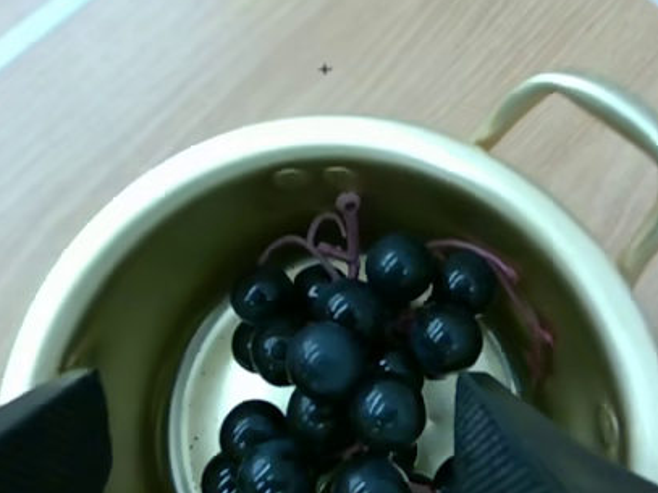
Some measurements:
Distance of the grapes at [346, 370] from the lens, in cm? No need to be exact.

15 cm from the camera.

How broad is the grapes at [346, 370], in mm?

Around 19 mm, I'd say.

